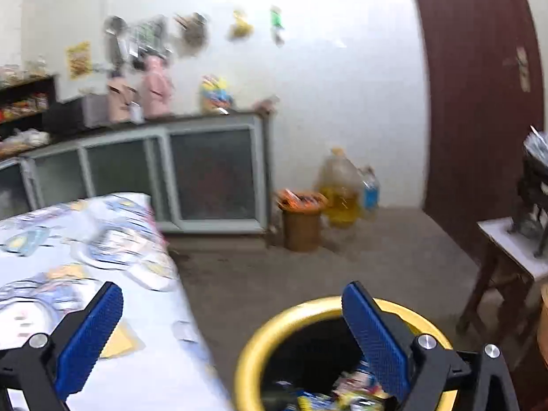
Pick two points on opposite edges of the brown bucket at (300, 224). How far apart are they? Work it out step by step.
Physical span ≈ 32.6 cm
Opposite edges: (302, 192), (302, 251)
Apparent span = 251 - 192 = 59 px
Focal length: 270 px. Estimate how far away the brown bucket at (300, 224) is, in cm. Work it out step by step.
Distance from the camera = focal length · physical span / apparent span = 270 · 32.6 / 59 = 149.2 cm
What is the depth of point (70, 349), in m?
0.062
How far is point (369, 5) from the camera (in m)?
1.325
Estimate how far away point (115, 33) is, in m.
1.650
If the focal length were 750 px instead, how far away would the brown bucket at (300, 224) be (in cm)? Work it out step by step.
Distance from the camera = focal length · physical span / apparent span = 750 · 32.6 / 59 = 414.4 cm
